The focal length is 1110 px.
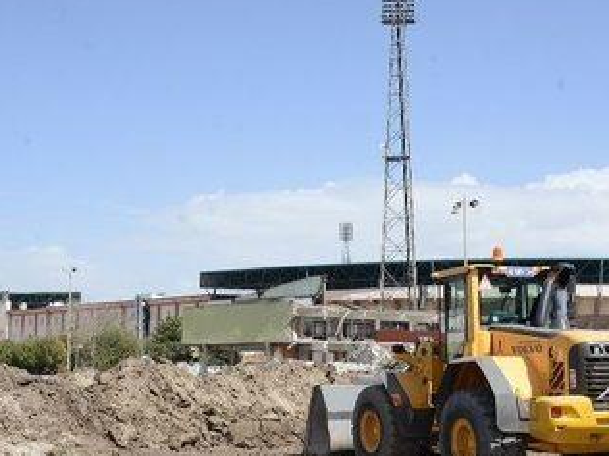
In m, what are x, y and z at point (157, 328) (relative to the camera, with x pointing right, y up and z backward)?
(-8.66, -5.92, -65.59)

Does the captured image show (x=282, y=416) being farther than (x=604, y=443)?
Yes

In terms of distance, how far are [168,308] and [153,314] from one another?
3.92 feet

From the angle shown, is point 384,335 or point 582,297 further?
point 582,297

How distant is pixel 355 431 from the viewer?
14.7 m

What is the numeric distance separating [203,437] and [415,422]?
562cm

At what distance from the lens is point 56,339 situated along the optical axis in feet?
177

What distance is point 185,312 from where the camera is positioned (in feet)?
187

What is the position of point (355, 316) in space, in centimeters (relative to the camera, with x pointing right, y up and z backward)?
(206, -358, -4463)

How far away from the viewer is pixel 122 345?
53.9 meters

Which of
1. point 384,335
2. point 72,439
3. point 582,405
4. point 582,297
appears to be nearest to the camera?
point 582,405

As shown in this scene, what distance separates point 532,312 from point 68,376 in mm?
10037

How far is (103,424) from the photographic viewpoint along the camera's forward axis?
17892 mm

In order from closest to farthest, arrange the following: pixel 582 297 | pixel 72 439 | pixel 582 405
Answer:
pixel 582 405 → pixel 72 439 → pixel 582 297

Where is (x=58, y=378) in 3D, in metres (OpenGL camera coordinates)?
(-4.23, -2.60, -19.27)

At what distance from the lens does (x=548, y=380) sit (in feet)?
38.4

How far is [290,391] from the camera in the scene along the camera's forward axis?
66.4 ft

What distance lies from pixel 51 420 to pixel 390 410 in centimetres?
638

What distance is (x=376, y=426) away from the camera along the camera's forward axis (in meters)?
14.4

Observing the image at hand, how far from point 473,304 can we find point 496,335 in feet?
1.47

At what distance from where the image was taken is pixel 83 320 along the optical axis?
7760 cm

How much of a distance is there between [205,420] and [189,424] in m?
0.34

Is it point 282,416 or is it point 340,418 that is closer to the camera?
point 340,418
